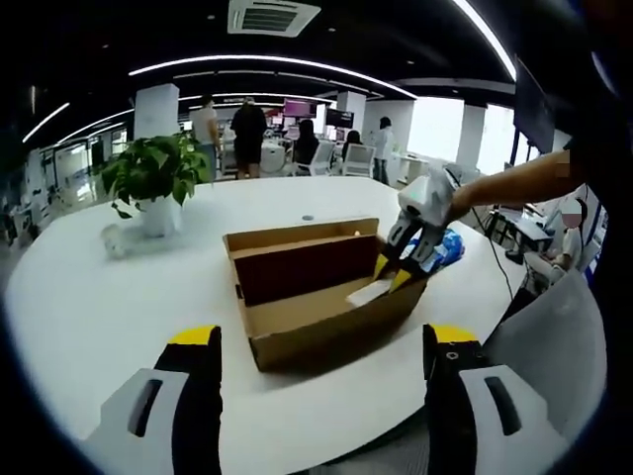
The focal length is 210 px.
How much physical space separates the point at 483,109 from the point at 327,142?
4.222 meters

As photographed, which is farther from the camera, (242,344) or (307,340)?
(242,344)

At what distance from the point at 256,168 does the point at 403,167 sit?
11.891 ft

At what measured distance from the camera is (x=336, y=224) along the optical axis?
565 millimetres

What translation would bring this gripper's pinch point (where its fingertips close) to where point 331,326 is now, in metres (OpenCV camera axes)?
(0.012, 0.060, 0.119)

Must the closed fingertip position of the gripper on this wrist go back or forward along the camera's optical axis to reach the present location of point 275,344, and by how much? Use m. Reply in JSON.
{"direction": "forward", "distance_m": 0.089}

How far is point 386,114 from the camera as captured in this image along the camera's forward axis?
5802mm

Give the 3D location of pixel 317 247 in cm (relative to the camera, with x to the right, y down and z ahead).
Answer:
(-1.2, 2.0, 37.4)

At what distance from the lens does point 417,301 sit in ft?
1.127

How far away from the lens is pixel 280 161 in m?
3.145

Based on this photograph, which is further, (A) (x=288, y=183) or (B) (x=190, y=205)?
(A) (x=288, y=183)

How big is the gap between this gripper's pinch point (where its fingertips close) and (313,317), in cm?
22.7

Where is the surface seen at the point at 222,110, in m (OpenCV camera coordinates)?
(-3.286, -4.044, 5.245)

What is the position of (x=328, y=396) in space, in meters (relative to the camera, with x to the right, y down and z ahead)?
(0.006, 0.208, 0.214)

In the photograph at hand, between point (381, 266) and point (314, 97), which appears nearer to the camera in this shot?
point (381, 266)

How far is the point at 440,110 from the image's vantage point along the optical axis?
425.6 cm

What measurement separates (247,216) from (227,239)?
0.243 metres

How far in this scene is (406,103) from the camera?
5098 millimetres

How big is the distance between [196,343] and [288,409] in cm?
20.2

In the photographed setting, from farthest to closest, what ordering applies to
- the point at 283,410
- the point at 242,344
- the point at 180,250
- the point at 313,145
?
1. the point at 313,145
2. the point at 180,250
3. the point at 242,344
4. the point at 283,410

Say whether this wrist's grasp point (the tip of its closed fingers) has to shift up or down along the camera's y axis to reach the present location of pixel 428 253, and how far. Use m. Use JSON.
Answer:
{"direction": "up", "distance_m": 0.024}

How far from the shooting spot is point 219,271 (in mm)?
408

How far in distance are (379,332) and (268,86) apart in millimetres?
7126

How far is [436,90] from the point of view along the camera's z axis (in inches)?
156.19

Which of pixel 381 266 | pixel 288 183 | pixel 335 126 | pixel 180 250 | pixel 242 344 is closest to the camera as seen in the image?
pixel 242 344

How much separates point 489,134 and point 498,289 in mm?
5138

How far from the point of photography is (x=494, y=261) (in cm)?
55.0
